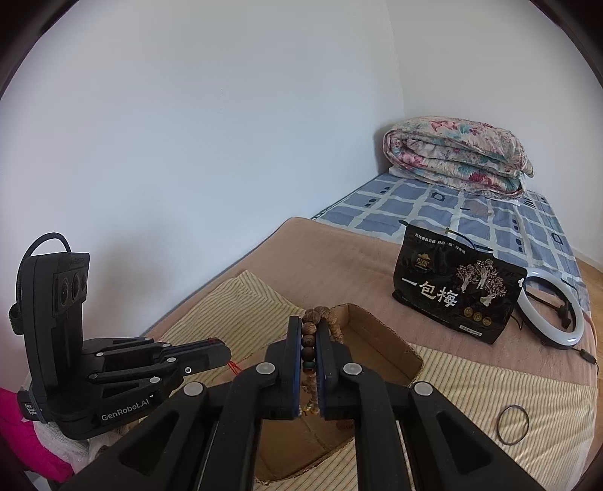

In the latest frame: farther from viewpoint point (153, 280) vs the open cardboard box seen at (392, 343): point (153, 280)
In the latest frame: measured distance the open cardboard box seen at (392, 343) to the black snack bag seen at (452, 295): 144 millimetres
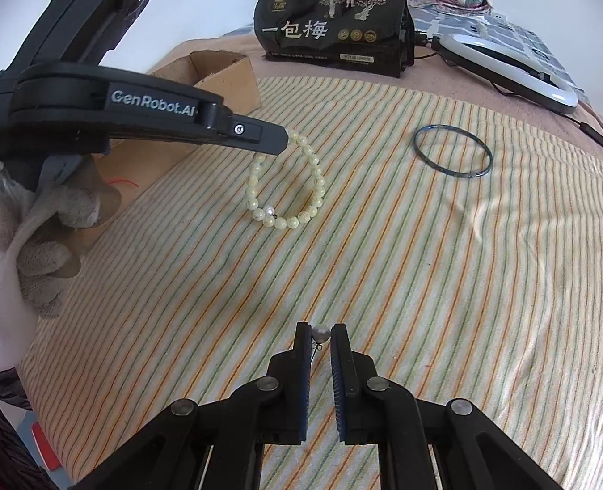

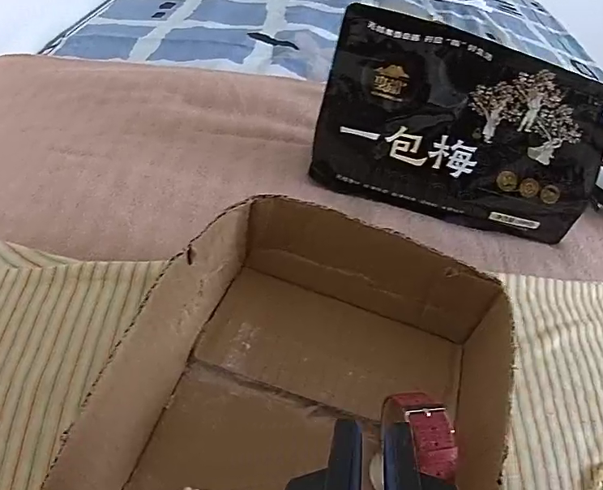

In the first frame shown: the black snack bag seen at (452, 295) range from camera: 337 millimetres
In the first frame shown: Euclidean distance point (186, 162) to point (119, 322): 393 millimetres
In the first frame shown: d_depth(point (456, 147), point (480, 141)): 99 millimetres
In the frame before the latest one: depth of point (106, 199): 105 millimetres
